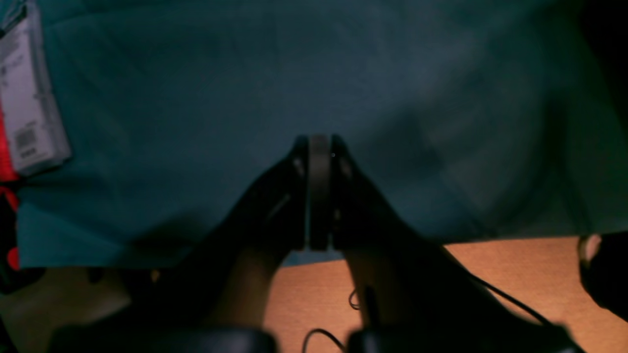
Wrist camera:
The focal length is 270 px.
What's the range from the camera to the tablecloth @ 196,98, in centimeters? 19.0
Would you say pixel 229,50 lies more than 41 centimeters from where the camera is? no
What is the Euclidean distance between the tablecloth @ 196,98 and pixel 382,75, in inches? 5.1
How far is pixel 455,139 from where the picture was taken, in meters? 0.169
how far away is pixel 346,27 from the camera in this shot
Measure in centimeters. 17.3
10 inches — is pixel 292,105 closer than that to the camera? yes
